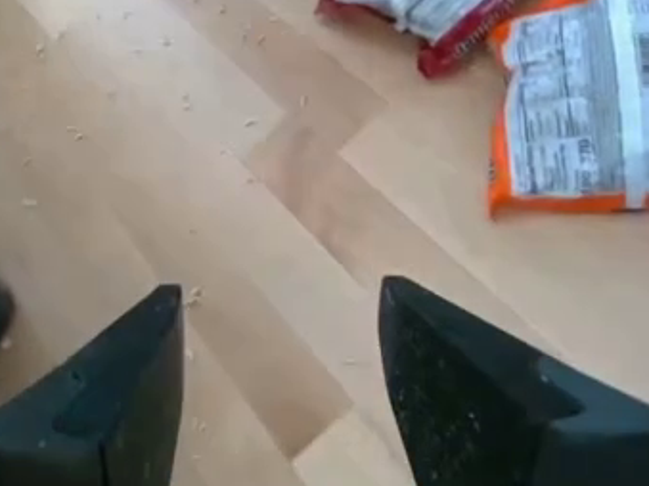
- Depth order question: does the spot at (347, 282) come after the spot at (393, 27) going away from the camera?
Options: No | Yes
- No
- For this image, determine the depth of the spot at (435, 64).
Options: 18.3cm | 26.9cm | 39.4cm | 57.9cm
- 39.4cm
- What's the 3D distance the spot at (50, 132) to the spot at (156, 140)?
Options: 22.5cm | 10.5cm
- 10.5cm
- I need to know which of the spot at (50, 132) and the spot at (205, 326) is farther from the camera.
Options: the spot at (205, 326) | the spot at (50, 132)
- the spot at (50, 132)
- Camera-to-spot at (556, 129) range?
Options: 15.2cm | 33.8cm | 50.5cm | 22.7cm
- 33.8cm
- How far does the camera sit from the spot at (156, 140)?
Options: 44.6cm | 144.2cm | 80.2cm | 24.8cm
- 44.6cm
